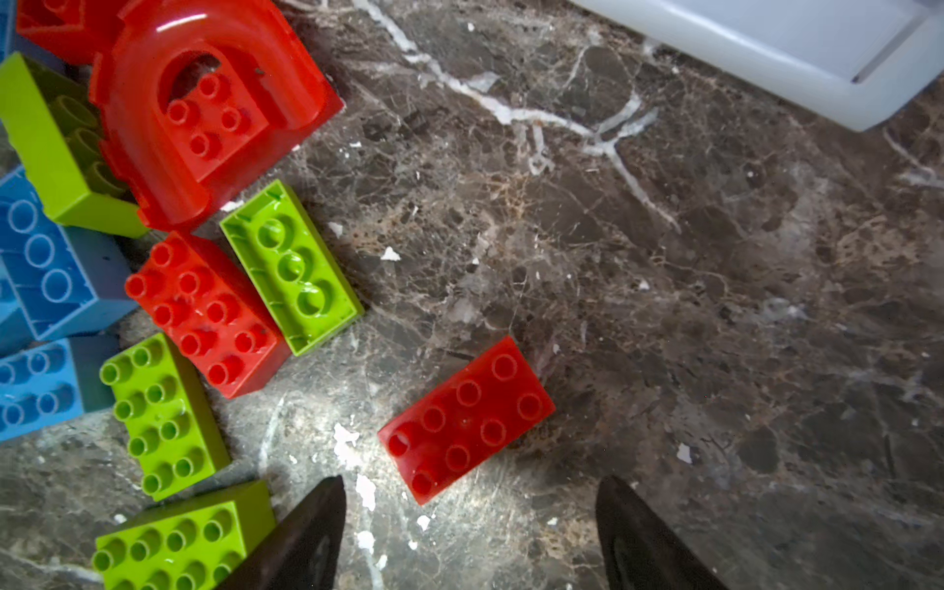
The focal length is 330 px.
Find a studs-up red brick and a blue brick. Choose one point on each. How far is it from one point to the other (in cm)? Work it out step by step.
Studs-up red brick: pixel (489, 404), depth ≈ 12.3 cm
Blue brick: pixel (86, 308), depth ≈ 13.7 cm
Offset in the image plane ≈ 17.0 cm
Depth offset = 13.7 − 12.3 = 1.4 cm
Straight-line distance = √(offset in the image plane² + depth offset²) = √(17.0² + 1.4²) = 17.1 cm
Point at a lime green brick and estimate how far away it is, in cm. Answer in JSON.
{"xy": [178, 547], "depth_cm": 13.3}
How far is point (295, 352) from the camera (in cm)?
13.9
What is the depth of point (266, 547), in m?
0.067
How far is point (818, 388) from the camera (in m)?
0.135
